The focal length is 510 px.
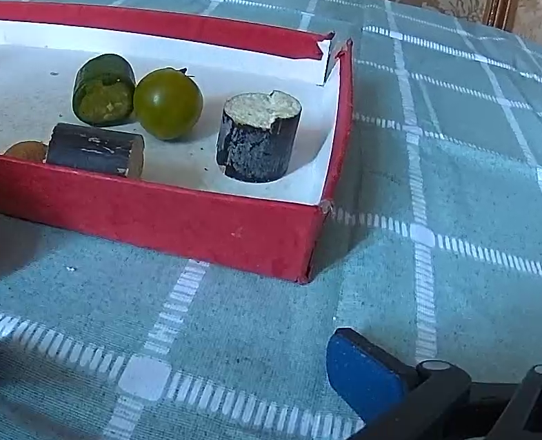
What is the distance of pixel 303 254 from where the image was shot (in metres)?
0.178

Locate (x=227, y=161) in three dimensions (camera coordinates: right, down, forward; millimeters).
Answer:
(-19, -26, 231)

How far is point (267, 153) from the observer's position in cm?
22.5

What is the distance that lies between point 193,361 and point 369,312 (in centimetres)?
6.8

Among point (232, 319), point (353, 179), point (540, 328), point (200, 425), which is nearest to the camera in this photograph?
point (200, 425)

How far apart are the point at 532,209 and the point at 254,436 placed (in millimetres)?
206

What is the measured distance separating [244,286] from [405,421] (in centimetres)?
11.3

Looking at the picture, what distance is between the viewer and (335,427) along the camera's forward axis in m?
0.145

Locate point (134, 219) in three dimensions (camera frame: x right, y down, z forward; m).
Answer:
(-0.048, 0.000, 0.176)

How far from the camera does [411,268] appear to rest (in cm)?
20.8

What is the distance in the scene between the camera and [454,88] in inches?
15.22

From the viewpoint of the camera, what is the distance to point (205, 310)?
0.173 metres

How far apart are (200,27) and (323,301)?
8.48 inches

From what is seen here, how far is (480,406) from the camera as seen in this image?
8.7 centimetres

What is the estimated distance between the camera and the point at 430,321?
0.612ft

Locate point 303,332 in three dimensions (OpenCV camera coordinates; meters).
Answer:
(0.012, 0.038, 0.172)

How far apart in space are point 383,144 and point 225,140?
105 mm

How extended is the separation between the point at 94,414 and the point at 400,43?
0.424 m

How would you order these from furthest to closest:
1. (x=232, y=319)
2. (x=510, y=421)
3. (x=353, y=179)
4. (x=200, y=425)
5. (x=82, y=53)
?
(x=82, y=53), (x=353, y=179), (x=232, y=319), (x=200, y=425), (x=510, y=421)

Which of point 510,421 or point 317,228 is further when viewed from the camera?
point 317,228

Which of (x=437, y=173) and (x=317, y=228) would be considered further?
(x=437, y=173)

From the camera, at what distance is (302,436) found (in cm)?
14.1

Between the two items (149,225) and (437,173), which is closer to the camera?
(149,225)
